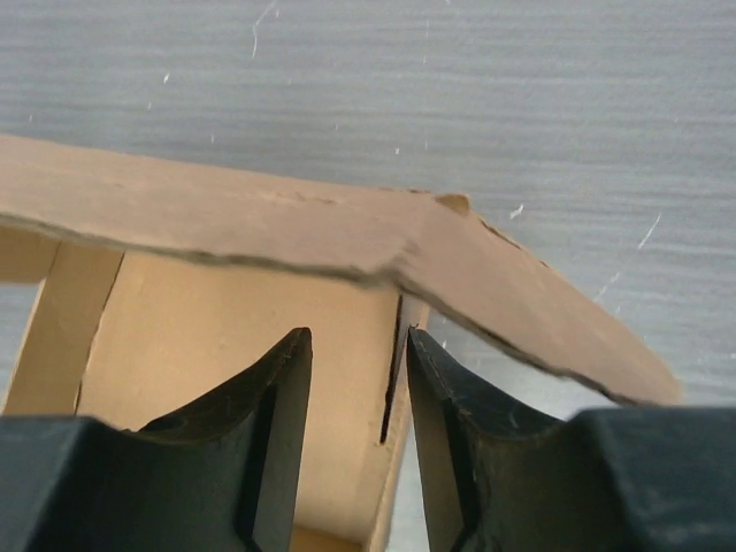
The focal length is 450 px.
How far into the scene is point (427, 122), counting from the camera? ~35.3 cm
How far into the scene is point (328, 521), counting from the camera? ~31.3 cm
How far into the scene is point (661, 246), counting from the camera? ~31.5 cm
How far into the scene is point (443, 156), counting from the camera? ~34.7 cm
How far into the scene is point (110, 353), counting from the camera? ~35.4 cm
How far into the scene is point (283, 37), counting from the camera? ~38.3 cm
